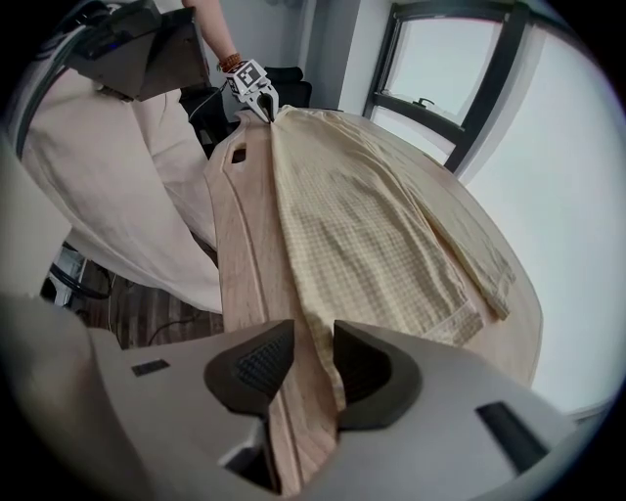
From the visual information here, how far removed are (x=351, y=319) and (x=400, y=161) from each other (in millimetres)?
406

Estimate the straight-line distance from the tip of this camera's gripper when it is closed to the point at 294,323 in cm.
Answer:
0.9

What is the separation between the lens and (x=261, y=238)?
14.8 centimetres

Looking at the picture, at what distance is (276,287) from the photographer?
12.1cm

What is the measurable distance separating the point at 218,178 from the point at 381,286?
27.7 centimetres

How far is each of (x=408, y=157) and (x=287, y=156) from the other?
383mm

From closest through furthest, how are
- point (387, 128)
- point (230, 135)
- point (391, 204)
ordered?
point (391, 204) → point (230, 135) → point (387, 128)

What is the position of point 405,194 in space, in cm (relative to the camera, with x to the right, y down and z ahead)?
(15.2, -8.9, 20.9)

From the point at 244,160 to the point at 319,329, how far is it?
298 mm

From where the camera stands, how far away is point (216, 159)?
0.799 feet

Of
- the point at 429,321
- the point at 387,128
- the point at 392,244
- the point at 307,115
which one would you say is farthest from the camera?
the point at 387,128

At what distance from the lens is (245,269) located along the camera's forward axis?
12.8 cm

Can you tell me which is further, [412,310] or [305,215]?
[305,215]

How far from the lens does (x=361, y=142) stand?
288mm

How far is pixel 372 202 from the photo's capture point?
0.191 metres

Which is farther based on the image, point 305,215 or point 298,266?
point 305,215

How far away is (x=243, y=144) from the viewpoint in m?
0.288

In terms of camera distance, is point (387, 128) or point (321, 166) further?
point (387, 128)

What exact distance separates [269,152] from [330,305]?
304 mm

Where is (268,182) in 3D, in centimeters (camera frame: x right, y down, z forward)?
(-6.5, -9.8, 20.3)

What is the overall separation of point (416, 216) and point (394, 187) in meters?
0.062

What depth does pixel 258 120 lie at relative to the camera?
16.63 inches

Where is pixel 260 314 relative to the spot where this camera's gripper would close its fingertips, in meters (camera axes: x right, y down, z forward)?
(-0.034, 0.000, 0.002)

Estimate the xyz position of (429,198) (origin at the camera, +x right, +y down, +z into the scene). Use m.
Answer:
(0.231, -0.099, 0.235)

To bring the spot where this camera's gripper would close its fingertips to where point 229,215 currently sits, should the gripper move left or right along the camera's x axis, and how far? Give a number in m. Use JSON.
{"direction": "left", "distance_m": 0.093}

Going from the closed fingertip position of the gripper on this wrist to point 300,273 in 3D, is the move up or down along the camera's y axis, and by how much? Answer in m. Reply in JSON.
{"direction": "up", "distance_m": 0.031}

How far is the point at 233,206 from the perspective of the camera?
170 millimetres
